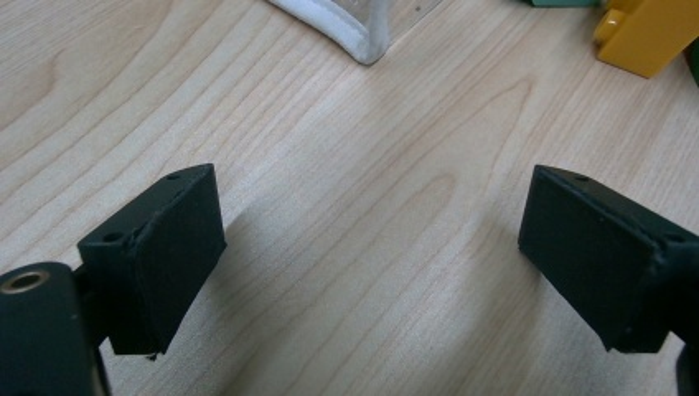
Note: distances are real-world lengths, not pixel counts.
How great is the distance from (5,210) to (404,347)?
0.388 feet

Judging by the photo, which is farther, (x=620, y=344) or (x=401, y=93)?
(x=401, y=93)

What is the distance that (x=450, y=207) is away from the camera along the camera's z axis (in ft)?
0.342

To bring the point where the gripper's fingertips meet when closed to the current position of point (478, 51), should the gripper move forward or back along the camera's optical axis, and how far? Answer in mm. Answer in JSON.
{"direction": "forward", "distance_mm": 20}

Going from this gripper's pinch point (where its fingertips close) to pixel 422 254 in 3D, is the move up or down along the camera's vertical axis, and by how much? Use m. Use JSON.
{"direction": "down", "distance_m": 0.020}

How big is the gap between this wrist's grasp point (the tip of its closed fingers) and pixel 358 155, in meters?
0.009

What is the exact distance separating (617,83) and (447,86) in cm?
6.0

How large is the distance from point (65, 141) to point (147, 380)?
0.078 m

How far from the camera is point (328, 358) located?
0.088 meters

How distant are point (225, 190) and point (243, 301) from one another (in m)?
0.033

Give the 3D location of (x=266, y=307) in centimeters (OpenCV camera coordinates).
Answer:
(-2.2, 2.8, 9.3)

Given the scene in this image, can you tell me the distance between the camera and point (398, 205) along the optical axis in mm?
104

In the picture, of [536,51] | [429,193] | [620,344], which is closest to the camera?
[620,344]

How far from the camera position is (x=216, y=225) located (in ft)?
0.279

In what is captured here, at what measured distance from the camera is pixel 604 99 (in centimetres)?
12.1

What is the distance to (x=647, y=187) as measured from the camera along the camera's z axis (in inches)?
4.24

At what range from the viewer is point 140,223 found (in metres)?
0.061

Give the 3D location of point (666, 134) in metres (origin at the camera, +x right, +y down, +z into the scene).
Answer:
(0.103, -0.021, 0.116)

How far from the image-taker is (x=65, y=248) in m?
0.098

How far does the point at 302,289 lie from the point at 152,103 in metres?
0.080

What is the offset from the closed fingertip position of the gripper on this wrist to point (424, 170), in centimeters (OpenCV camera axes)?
(1.8, -0.4, 0.1)

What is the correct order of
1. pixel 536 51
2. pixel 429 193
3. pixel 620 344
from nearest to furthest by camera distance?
pixel 620 344
pixel 429 193
pixel 536 51

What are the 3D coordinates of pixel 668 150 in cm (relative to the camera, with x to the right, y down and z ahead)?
(10.2, -1.5, 11.3)

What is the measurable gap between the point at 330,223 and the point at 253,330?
34mm

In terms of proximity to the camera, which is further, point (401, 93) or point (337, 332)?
point (401, 93)

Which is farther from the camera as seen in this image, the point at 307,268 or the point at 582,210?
the point at 307,268

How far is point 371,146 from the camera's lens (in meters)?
0.112
